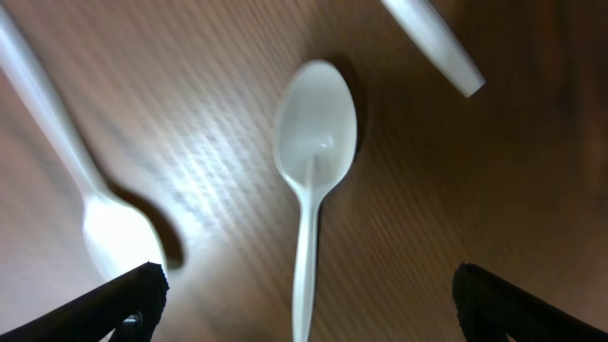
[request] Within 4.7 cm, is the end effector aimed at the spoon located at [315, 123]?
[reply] yes
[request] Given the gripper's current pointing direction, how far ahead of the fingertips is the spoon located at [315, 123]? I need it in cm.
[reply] roughly 6.5 cm
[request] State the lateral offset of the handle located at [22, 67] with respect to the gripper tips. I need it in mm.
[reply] 136 mm left
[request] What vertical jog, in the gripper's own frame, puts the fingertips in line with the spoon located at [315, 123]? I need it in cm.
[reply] 3.0 cm up
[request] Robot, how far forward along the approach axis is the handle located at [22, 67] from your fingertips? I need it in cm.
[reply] roughly 8.2 cm
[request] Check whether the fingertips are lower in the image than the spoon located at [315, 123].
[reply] yes
